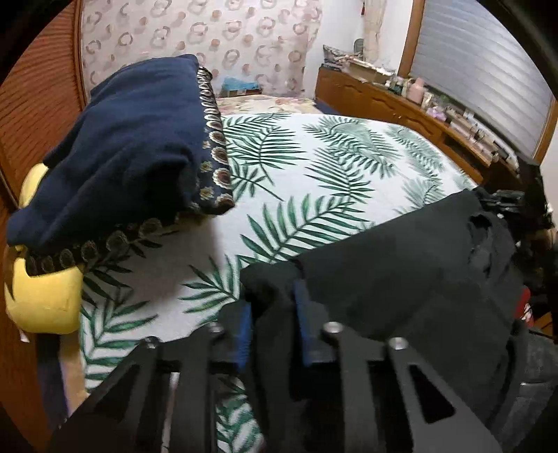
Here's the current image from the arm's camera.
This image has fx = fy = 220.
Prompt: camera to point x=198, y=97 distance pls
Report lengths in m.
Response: Close to 0.136 m.

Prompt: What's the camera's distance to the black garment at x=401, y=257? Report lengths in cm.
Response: The camera is 14.6 cm from the black garment at x=401, y=257.

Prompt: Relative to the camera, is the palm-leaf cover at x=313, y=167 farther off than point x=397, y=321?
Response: yep

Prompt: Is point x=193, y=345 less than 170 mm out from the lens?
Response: yep

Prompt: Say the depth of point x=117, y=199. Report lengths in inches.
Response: Estimated at 3.4 in.

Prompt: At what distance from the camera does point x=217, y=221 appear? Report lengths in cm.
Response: Roughly 16.3 cm.

